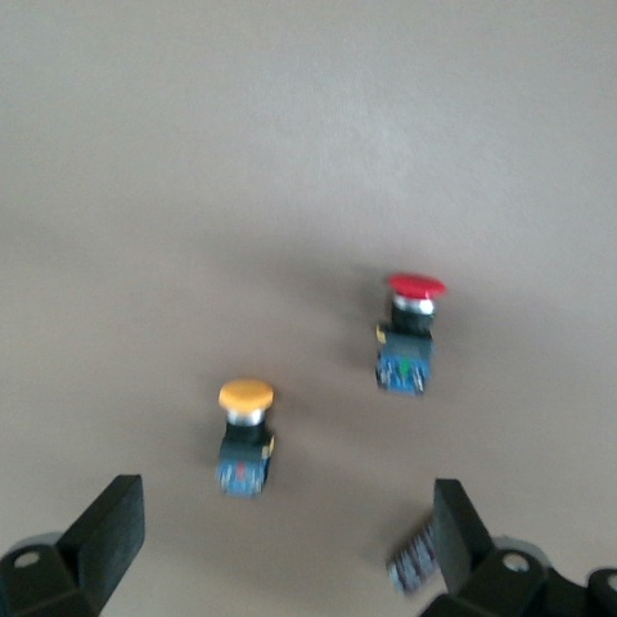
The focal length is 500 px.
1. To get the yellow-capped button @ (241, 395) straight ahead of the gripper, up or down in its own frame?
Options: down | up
down
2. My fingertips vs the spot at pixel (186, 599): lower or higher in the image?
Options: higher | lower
higher
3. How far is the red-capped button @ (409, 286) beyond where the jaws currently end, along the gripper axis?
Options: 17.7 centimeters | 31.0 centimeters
17.7 centimeters
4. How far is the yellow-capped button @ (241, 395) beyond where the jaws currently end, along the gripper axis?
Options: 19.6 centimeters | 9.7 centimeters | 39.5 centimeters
19.6 centimeters
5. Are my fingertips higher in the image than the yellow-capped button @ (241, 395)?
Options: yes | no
no
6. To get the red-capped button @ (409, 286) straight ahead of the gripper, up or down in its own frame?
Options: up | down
up
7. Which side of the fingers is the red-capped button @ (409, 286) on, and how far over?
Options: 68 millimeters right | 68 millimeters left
68 millimeters right
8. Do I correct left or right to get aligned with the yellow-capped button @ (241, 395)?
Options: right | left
left
